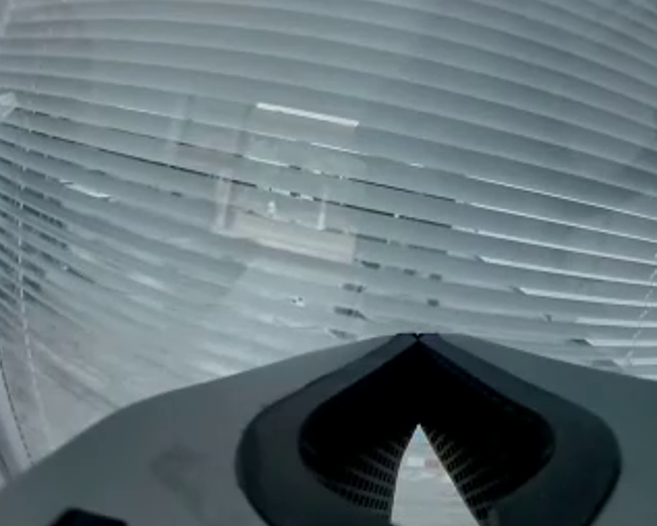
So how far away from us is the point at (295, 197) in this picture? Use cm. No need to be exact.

24 centimetres.

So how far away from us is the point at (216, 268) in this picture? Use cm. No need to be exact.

27 centimetres.

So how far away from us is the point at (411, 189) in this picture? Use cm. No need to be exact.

22 centimetres.

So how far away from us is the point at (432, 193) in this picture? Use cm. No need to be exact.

22 centimetres.

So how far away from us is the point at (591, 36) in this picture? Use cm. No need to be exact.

16 centimetres.

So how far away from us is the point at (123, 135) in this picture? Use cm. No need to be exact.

26 centimetres.

